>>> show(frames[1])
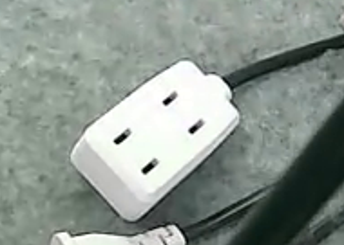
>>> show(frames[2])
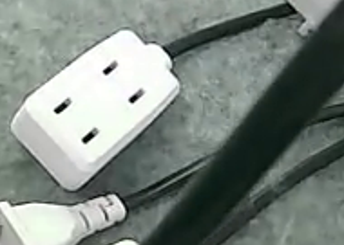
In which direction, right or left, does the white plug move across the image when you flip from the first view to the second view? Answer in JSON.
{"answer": "left"}
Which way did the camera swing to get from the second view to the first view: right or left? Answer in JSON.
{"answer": "left"}
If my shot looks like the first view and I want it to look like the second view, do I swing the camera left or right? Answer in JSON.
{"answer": "right"}
